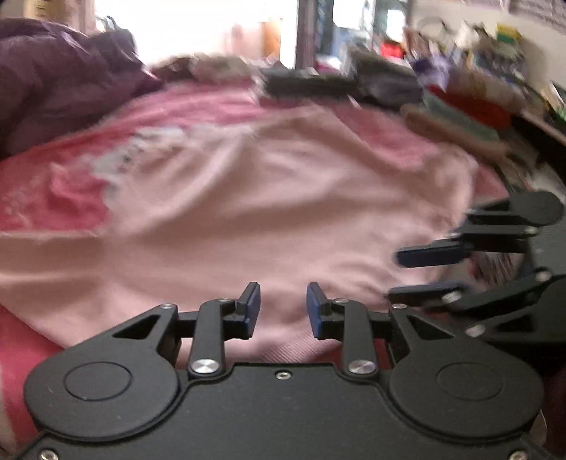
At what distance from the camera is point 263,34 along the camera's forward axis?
2.787 metres

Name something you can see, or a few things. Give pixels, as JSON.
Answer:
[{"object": "red bedcover", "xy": [41, 197]}]

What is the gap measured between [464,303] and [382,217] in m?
0.143

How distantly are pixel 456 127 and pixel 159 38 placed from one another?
3377mm

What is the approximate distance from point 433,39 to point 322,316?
1.929 metres

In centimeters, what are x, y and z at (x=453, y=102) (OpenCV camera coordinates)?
(33.5, -25.0, 39.4)

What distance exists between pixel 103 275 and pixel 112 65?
0.702 m

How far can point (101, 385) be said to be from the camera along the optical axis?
0.043 meters

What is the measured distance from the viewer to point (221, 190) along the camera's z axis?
26.0 cm

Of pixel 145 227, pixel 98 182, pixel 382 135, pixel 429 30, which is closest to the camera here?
pixel 145 227

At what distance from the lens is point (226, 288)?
0.185 m

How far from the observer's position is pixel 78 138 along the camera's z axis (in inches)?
15.36

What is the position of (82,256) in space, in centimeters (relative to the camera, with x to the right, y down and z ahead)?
(-17.6, 2.3, 18.2)

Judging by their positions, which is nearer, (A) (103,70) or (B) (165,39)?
(A) (103,70)

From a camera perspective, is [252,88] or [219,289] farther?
[252,88]

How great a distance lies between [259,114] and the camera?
438mm

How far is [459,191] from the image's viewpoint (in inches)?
12.04

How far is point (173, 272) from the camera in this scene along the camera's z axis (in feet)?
0.626
